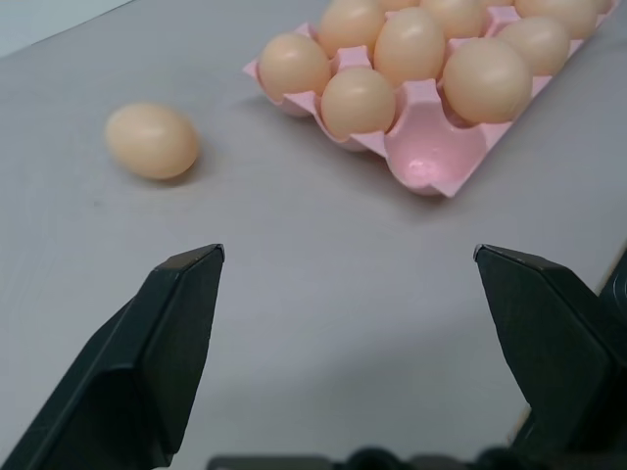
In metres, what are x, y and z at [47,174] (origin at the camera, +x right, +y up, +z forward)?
(-0.143, 0.033, 0.206)

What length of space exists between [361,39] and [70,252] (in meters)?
0.188

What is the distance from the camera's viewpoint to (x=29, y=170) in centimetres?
20.7

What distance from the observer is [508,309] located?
0.285ft

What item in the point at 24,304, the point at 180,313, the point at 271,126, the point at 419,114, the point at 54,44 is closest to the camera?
the point at 180,313

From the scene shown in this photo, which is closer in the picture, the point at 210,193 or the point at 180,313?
the point at 180,313

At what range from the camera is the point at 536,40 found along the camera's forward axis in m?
0.199

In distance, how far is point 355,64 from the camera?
208 mm

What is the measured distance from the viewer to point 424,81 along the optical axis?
199 millimetres

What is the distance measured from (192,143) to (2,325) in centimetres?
11.8

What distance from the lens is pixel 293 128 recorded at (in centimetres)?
22.8

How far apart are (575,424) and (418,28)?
7.71 inches

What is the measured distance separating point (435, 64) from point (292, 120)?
85 millimetres

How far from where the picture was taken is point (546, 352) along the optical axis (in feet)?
0.237

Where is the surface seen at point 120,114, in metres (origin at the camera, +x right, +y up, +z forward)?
(-0.092, 0.059, 0.184)

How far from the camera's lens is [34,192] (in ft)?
0.654

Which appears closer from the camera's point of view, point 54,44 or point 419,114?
point 419,114

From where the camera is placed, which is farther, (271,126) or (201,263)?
(271,126)

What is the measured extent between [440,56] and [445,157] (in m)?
0.057

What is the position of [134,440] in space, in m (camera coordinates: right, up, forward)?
(-0.029, -0.034, 0.063)

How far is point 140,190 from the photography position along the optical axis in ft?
0.661

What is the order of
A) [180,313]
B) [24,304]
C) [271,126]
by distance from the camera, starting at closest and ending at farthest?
[180,313] → [24,304] → [271,126]

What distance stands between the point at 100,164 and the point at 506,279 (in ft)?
0.683
